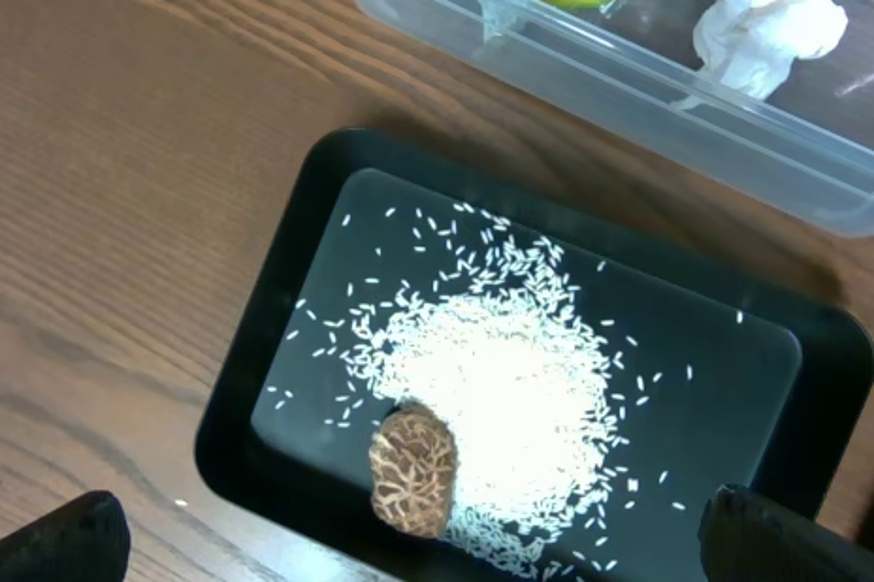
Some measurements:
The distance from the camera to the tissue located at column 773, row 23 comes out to 27.5 cm.
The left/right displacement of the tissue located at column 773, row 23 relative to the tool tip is 16.3 cm to the right.
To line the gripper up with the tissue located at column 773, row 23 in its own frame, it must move 6.6 cm up.
